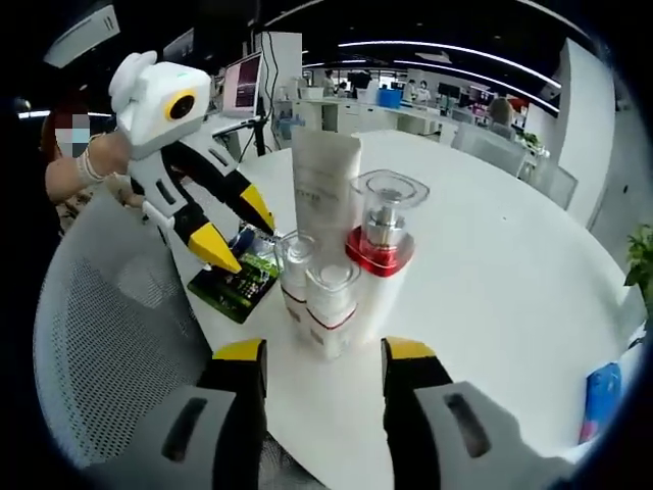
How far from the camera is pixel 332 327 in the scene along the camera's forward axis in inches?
5.52

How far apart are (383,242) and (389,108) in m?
2.83

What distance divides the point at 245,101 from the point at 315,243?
2.334ft

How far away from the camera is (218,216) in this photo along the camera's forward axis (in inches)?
15.05

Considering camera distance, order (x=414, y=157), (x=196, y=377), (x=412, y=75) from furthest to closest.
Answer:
(x=412, y=75) → (x=414, y=157) → (x=196, y=377)

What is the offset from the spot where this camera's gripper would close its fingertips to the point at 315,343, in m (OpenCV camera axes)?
(-0.019, 0.031, 0.046)

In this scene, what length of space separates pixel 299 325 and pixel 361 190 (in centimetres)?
13.0

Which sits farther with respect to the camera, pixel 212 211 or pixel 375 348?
pixel 212 211

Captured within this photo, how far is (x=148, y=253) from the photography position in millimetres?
277

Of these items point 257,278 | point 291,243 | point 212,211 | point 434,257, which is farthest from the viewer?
point 212,211

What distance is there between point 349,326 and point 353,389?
0.241 feet

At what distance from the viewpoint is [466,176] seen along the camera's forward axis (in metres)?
0.57

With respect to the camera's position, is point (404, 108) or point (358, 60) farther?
point (358, 60)

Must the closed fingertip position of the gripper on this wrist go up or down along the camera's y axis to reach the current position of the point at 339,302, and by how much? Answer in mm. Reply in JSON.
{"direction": "up", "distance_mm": 20}

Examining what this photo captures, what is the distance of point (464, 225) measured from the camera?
0.36 m

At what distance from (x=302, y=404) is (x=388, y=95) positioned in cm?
308.7

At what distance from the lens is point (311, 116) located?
10.668ft

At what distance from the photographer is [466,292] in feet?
0.80

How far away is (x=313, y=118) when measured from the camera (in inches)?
129.42

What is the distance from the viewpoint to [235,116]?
654 mm

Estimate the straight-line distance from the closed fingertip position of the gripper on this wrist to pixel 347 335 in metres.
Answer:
0.04

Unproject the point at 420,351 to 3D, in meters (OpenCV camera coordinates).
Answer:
(0.045, 0.050, 0.085)

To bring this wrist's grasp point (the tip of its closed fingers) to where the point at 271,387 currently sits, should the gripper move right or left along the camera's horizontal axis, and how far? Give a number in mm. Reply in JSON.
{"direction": "left", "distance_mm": 61}

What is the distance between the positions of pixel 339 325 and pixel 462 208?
0.42 meters

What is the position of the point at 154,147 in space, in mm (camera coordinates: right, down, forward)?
(-133, -76, 116)

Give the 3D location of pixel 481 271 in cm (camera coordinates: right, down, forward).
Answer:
(24.4, 4.2, 27.0)
